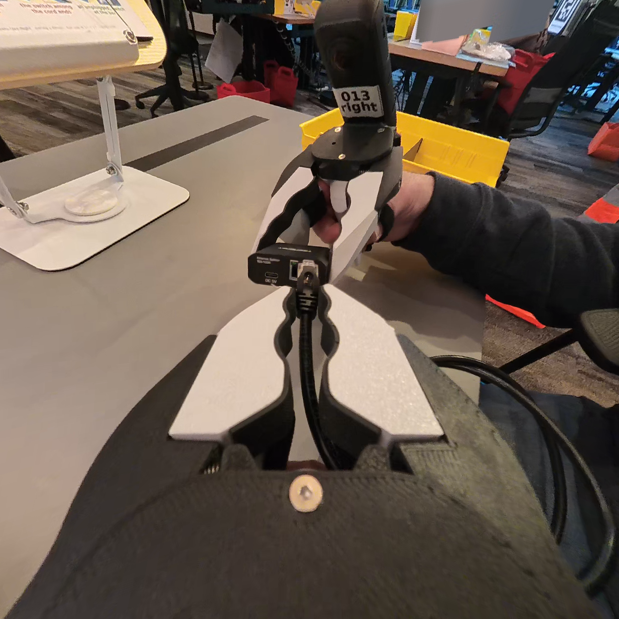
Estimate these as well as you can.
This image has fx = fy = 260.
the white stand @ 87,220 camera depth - 34.7 cm
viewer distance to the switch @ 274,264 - 17.4 cm
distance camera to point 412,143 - 50.1 cm
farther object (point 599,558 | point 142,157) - point 142,157
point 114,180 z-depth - 41.3 cm
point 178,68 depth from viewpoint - 218.5 cm
